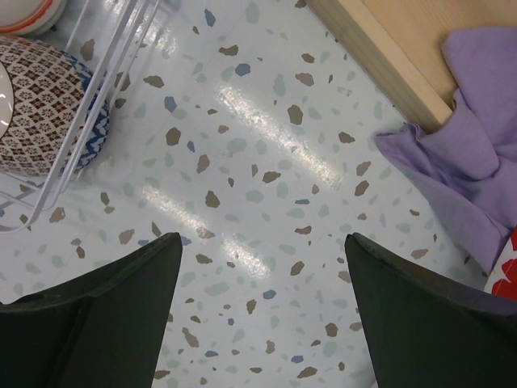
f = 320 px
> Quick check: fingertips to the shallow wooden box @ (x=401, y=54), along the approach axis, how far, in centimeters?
20.1cm
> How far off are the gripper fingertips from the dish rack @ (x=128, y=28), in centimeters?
27.2cm
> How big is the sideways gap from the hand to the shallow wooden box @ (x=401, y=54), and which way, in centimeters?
12.4cm right
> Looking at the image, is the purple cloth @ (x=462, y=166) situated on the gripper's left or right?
Right
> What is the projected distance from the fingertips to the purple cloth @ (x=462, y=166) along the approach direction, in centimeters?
14.9cm
